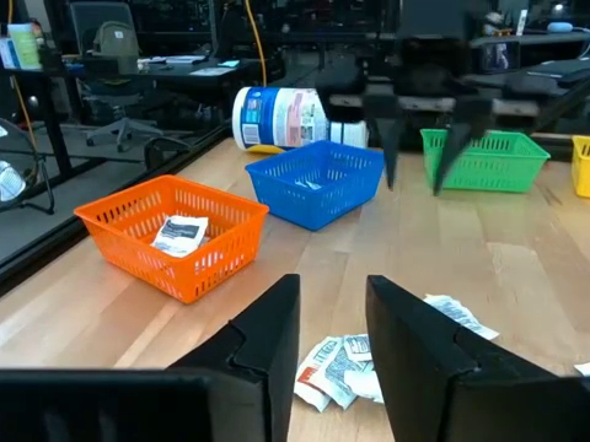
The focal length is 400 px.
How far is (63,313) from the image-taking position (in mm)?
332

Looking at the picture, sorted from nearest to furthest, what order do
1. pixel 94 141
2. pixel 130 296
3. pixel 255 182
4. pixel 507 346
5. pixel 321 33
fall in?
pixel 507 346, pixel 130 296, pixel 255 182, pixel 321 33, pixel 94 141

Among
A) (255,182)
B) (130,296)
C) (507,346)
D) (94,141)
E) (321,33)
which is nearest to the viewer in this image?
(507,346)

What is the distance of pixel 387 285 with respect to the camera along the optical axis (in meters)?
0.10

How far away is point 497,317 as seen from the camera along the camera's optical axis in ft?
1.03

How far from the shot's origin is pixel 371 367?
260 millimetres

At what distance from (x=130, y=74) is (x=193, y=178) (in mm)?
1723

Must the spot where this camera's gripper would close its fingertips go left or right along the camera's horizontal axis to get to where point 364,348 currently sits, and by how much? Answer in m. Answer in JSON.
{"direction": "right", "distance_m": 0.038}

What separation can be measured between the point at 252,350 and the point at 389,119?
308 mm

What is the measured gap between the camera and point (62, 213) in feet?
6.50

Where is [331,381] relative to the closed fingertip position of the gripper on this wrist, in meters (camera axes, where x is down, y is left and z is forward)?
(0.082, -0.012, 0.141)

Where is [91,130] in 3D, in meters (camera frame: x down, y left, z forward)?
(-0.713, 1.606, 3.145)

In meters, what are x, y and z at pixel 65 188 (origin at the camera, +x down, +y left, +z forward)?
(-0.186, 1.306, 2.266)

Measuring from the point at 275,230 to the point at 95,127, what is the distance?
10.680 ft

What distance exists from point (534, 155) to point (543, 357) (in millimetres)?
328

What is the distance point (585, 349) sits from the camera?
28.2 centimetres

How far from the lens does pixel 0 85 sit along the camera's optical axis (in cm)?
242.5

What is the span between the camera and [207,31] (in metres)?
3.09

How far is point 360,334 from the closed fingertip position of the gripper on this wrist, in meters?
0.21

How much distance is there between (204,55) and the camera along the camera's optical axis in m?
2.46

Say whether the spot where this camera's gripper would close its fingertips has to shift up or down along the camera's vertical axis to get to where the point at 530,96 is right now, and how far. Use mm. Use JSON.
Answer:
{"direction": "up", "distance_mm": 116}

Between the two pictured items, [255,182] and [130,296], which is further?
[255,182]

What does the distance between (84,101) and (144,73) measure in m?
1.48

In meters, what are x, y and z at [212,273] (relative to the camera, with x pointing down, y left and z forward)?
(0.045, 0.072, 0.345)

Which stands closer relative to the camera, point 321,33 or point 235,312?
point 235,312

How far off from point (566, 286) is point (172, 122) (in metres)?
3.04

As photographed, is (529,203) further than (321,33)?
No
